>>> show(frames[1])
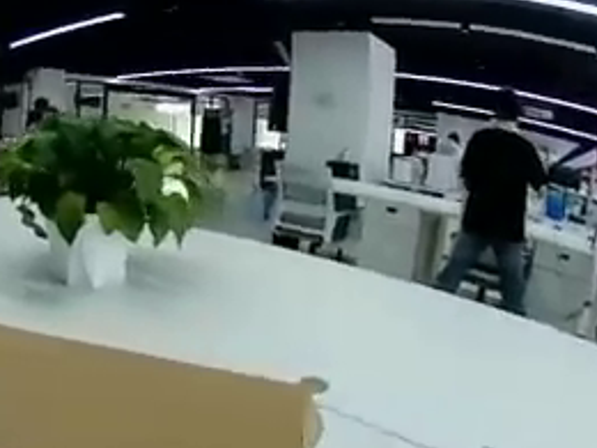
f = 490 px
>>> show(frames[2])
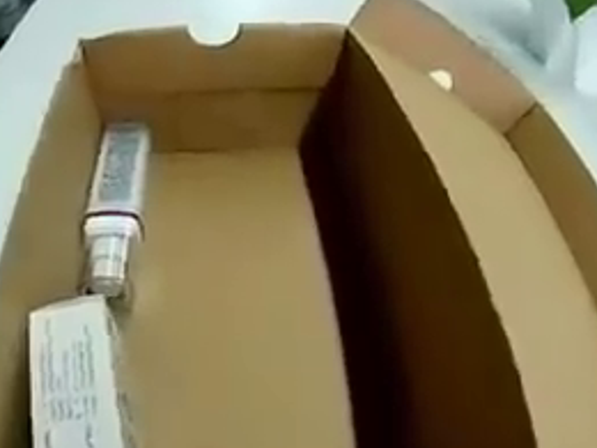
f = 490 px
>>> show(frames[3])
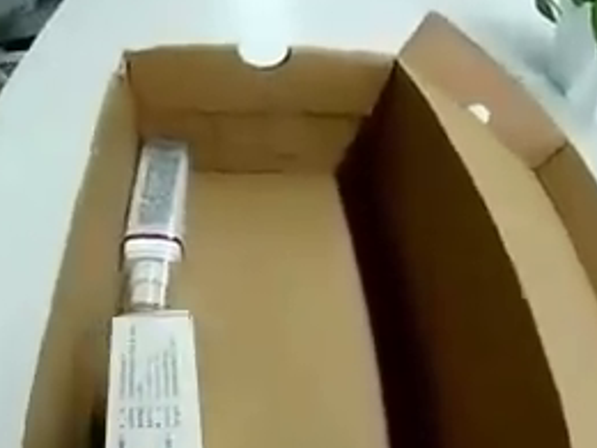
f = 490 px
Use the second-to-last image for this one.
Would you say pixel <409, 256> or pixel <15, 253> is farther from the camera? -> Pixel <409, 256>
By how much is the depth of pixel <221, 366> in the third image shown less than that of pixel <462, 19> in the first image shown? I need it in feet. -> 14.9 feet
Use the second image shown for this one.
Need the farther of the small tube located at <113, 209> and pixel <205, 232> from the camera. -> Pixel <205, 232>
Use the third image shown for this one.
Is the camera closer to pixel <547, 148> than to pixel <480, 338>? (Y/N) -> N
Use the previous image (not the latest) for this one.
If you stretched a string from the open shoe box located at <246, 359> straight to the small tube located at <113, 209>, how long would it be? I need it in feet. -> About 0.3 feet
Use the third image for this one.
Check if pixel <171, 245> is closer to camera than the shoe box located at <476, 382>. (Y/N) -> N
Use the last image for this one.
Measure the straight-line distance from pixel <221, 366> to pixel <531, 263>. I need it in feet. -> About 0.5 feet
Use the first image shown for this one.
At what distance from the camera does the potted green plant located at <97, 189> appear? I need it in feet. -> About 2.3 feet
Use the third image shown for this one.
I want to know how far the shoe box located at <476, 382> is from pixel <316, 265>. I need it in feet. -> About 0.4 feet
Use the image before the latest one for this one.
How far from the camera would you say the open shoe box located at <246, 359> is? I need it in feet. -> About 0.7 feet
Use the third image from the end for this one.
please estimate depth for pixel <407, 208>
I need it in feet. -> About 10.4 feet
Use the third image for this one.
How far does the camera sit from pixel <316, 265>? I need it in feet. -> About 0.9 feet
